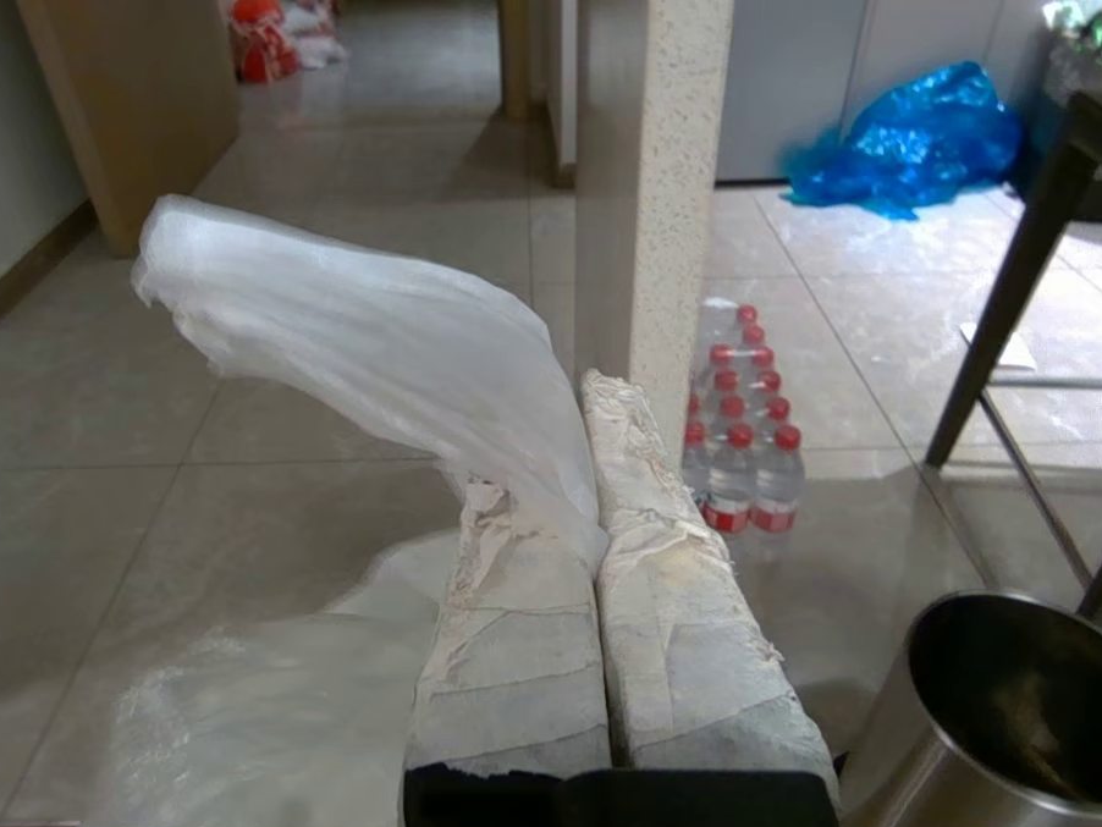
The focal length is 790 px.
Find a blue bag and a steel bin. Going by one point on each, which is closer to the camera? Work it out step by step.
Blue bag: at (897, 139), depth ≈ 204.6 cm
Steel bin: at (1037, 722), depth ≈ 71.5 cm
Compare the depths: 71.5 < 204.6
Answer: steel bin
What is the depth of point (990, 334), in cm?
109.0
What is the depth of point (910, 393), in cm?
143.3
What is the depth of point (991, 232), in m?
1.94
